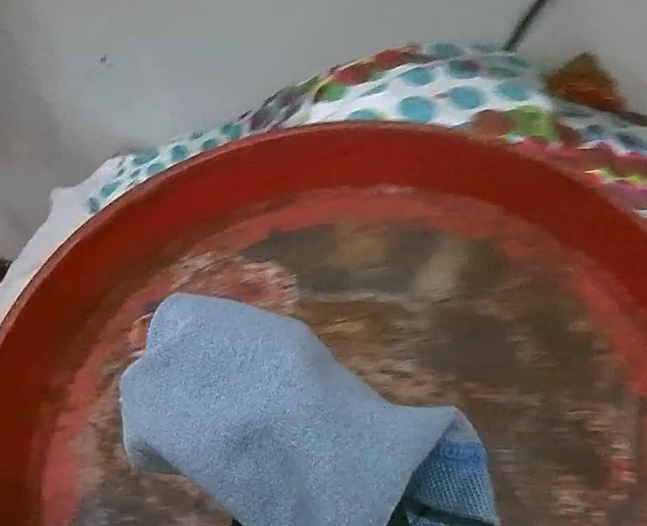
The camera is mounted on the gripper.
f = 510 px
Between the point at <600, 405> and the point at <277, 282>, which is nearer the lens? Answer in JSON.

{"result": "point at <600, 405>"}

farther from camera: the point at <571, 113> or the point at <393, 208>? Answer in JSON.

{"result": "point at <571, 113>"}

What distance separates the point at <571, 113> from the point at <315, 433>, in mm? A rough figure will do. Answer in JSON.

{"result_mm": 345}

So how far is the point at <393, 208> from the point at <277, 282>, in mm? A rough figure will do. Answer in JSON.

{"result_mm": 78}

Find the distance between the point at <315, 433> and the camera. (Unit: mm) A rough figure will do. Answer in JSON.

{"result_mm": 94}

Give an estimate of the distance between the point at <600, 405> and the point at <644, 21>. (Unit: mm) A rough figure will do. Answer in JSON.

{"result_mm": 311}

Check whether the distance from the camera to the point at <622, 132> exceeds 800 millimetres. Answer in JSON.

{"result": false}

